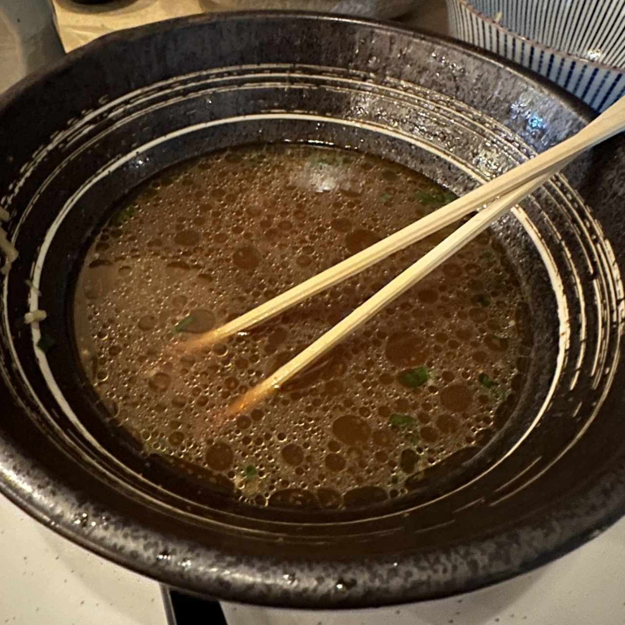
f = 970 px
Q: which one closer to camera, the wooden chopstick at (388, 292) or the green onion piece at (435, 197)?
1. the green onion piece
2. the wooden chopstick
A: 2. the wooden chopstick
